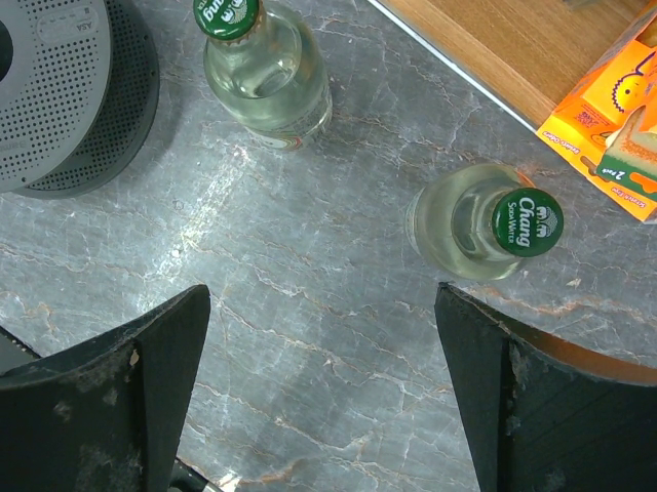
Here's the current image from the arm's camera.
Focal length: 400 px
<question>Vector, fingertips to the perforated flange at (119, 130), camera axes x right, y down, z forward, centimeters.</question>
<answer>[-16.9, -11.4, 17.9]</answer>
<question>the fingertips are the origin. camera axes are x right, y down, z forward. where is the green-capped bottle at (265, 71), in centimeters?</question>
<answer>[-2.7, -10.2, 4.1]</answer>
